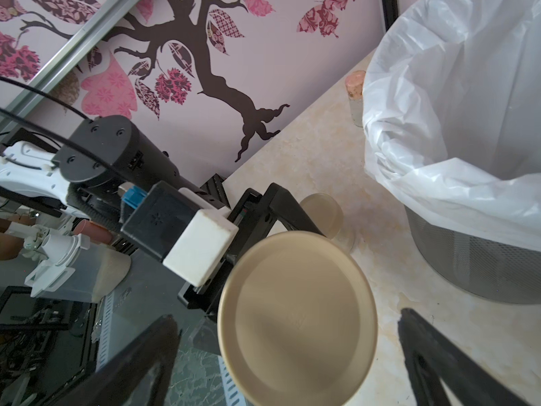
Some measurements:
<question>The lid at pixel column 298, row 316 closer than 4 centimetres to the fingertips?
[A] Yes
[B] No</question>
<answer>A</answer>
